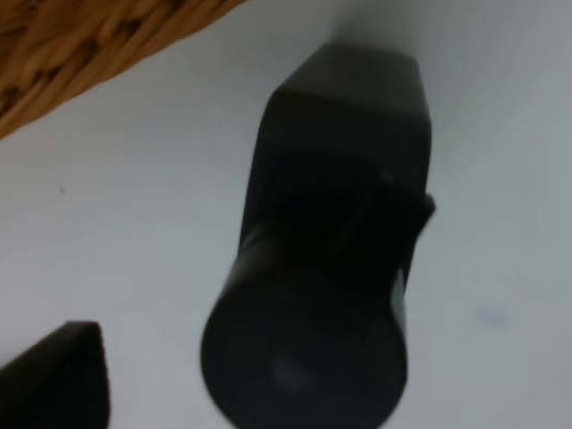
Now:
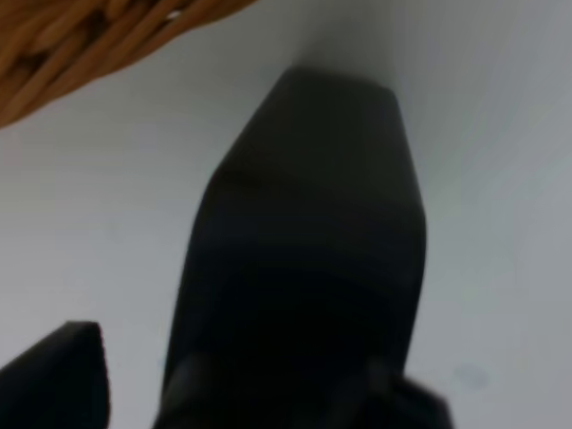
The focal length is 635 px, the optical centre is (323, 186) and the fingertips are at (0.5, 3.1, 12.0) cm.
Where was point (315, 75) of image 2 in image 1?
[349, 48]
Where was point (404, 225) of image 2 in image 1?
[414, 129]
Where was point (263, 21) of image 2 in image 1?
[303, 3]
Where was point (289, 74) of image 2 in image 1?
[327, 45]
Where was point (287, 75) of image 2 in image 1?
[323, 48]
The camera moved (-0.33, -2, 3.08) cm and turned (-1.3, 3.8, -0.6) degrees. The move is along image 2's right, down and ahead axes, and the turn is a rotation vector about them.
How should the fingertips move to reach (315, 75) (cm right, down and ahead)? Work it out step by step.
Match in image 1: (349, 48)
Lens distortion: small
Without the rotation = (349, 48) rotated by (1.3, -3.8, 0.6) degrees = (308, 33)
Shift in y = 33 - 75 = -42 px
Pixels from centre = 33 - 186 = -153 px
Depth = (focal length * move down - pixels from centre * move ahead) / shift = (635 * (-2) - (-153) * 3.08) / (-42) = (-1270 - (-471.24)) / (-42) = -798.76 / (-42) = 19.0 cm
Right of the camera = (x - centre x) * depth / focal length = (315 - 323) * 19.0 / 635 = -0.2 cm
Down from the camera = (y - centre y) * depth / focal length = (75 - 186) * 19.0 / 635 = -3.3 cm
From the fingertips = (right, down, depth) - fingertips = (-0.2, -3.3, 19.0) - (0.5, 3.1, 12.0) = (-0.7, -6.4, 7.0) cm
Would closing now pinch that exact spot? no
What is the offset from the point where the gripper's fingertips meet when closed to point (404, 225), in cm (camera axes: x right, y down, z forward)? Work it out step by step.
Match in image 1: (414, 129)
Lens distortion: small
Without the rotation = (414, 129) rotated by (1.3, -3.8, 0.6) degrees = (372, 116)
Shift in y = 116 - 225 = -109 px
Pixels from centre = 116 - 186 = -70 px
Depth = (focal length * move down - pixels from centre * move ahead) / shift = (635 * (-2) - (-70) * 3.08) / (-109) = (-1270 - (-215.6)) / (-109) = -1054.4 / (-109) = 9.7 cm
Right of the camera = (x - centre x) * depth / focal length = (404 - 323) * 9.7 / 635 = 1.2 cm
Down from the camera = (y - centre y) * depth / focal length = (225 - 186) * 9.7 / 635 = 0.6 cm
From the fingertips = (right, down, depth) - fingertips = (1.2, 0.6, 9.7) - (0.5, 3.1, 12.0) = (0.7, -2.5, -2.3) cm
Would closing now pinch that exact spot? no
